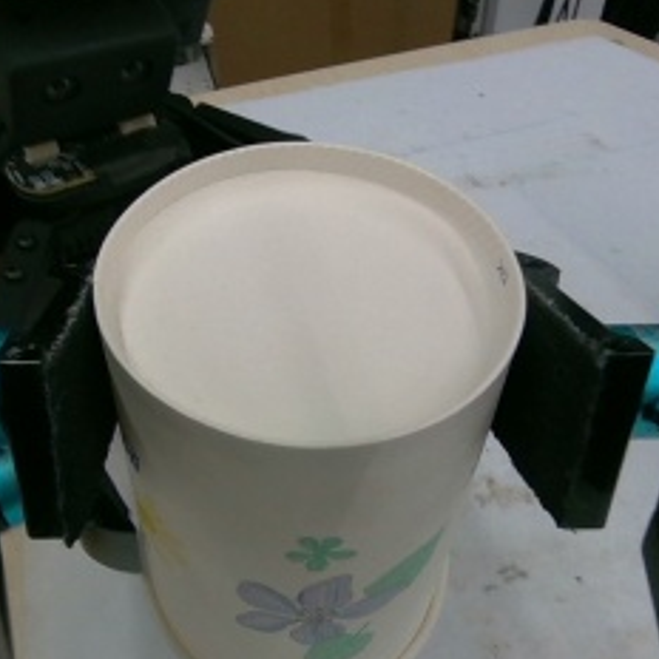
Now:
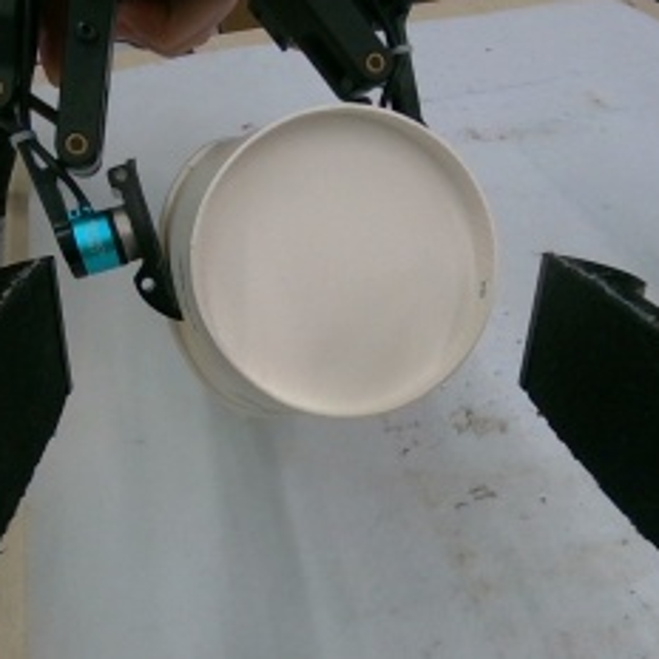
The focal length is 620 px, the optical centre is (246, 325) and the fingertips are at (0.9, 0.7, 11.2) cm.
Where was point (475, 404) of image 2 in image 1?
[497, 472]
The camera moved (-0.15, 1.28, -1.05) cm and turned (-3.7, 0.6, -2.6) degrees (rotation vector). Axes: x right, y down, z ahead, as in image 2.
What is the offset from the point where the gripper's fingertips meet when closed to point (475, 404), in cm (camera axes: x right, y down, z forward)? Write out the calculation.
In image 1: (497, 472)
Lens distortion: small
With the camera's turn undone = (497, 472) rotated by (3.7, -0.6, 2.6) degrees = (480, 441)
Shift in y = 441 - 404 = 37 px
Pixels from centre = 441 - 325 = 116 px
Depth = (focal length · move down - pixels from centre · move ahead) / shift = (620 · 1.28 - 116 · (-1.05)) / 37 = (793.6 - (-121.8)) / 37 = 915.4 / 37 = 24.7 cm
Right of the camera = (x - centre x) · depth / focal length = (475 - 246) · 24.7 / 620 = 9.1 cm
Down from the camera = (y - centre y) · depth / focal length = (404 - 325) · 24.7 / 620 = 3.1 cm
Offset = (right, down, depth) - fingertips = (9.1, 3.1, 24.7) - (0.9, 0.7, 11.2) = (8.2, 2.4, 13.5) cm
If I closed now, would that point be between the fingertips? no
